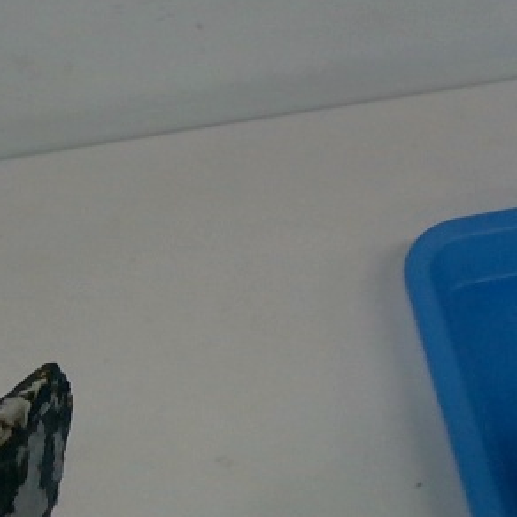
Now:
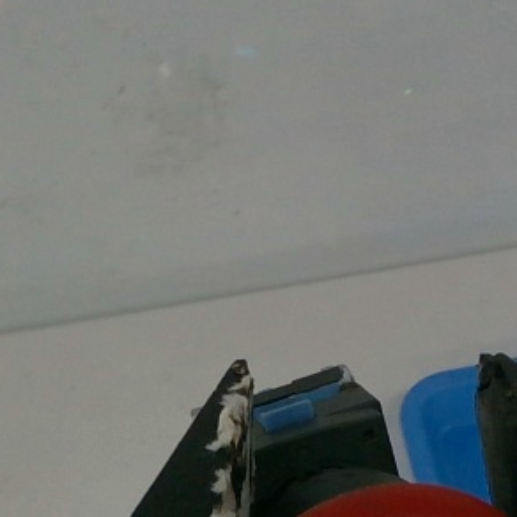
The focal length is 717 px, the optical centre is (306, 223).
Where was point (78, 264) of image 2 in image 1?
[4, 90]
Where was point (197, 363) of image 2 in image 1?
[152, 209]
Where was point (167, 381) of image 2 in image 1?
[116, 230]
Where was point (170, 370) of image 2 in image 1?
[120, 217]
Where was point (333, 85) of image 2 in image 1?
out of view
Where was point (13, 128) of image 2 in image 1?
out of view
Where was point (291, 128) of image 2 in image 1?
out of view
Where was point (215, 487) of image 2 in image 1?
on the gripper
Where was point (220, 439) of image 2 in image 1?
on the gripper
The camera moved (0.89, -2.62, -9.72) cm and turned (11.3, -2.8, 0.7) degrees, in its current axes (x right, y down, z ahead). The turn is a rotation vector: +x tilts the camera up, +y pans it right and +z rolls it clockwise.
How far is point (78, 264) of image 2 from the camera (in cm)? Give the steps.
Match in image 1: (4, 90)
Lens distortion: small
Without the rotation = (4, 90) rotated by (-11.3, 2.8, -0.7) degrees = (48, 237)
Parallax in x = 48 - 78 = -30 px
Pixels from centre = 48 - 306 = -258 px
Depth = (focal length × move right - pixels from centre × move ahead) / parallax = (717 × 0.89 - (-258) × (-9.72)) / (-30) = (638.13 - 2507.76) / (-30) = -1869.63 / (-30) = 62.3 cm
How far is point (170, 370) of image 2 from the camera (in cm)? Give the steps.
Match in image 1: (120, 217)
Lens distortion: small
Without the rotation = (120, 217) rotated by (-11.3, 2.8, -0.7) degrees = (155, 361)
Parallax in x = 155 - 170 = -15 px
Pixels from centre = 155 - 306 = -151 px
Depth = (focal length × move right - pixels from centre × move ahead) / parallax = (717 × 0.89 - (-151) × (-9.72)) / (-15) = (638.13 - 1467.72) / (-15) = -829.59 / (-15) = 55.3 cm
